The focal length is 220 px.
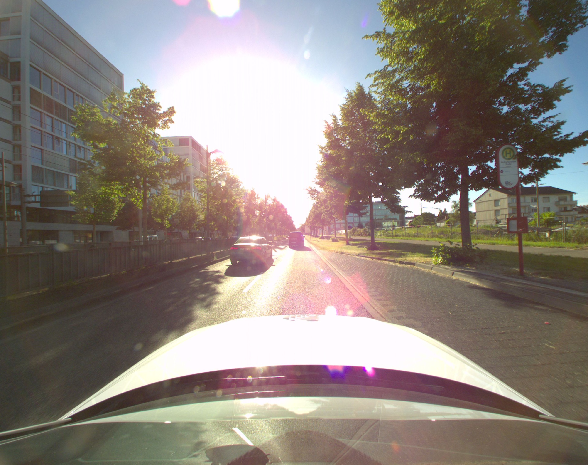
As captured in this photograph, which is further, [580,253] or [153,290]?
[580,253]

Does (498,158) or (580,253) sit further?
(580,253)

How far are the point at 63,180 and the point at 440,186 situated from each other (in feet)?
179

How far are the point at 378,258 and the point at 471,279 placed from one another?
5209 millimetres

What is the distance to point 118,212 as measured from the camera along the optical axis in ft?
65.2

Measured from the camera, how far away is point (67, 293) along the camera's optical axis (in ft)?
15.6

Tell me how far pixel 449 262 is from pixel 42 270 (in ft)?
36.1

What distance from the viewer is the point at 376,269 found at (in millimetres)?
8502

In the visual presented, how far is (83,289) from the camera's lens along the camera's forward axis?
5147 millimetres

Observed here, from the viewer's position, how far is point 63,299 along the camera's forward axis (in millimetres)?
4694

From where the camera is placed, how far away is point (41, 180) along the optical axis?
34349 mm

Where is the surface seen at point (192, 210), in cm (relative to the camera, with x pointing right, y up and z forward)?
(-2709, 523, 5658)

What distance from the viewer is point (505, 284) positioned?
16.3ft

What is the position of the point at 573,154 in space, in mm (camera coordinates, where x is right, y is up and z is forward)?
(6993, 1921, 5587)

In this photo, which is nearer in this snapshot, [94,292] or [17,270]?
[17,270]

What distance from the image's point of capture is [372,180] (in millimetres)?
15497

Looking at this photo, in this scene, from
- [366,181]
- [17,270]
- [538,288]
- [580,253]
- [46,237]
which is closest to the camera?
[17,270]

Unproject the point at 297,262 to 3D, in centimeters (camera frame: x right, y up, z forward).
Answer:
(-6, -169, 1213)

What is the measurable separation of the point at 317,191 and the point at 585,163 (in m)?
21.1

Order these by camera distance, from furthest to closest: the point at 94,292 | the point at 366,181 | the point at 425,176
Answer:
the point at 366,181 → the point at 425,176 → the point at 94,292

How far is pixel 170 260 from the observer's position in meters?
8.94

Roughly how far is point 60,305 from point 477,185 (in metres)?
11.5

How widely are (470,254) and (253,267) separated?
8499 millimetres
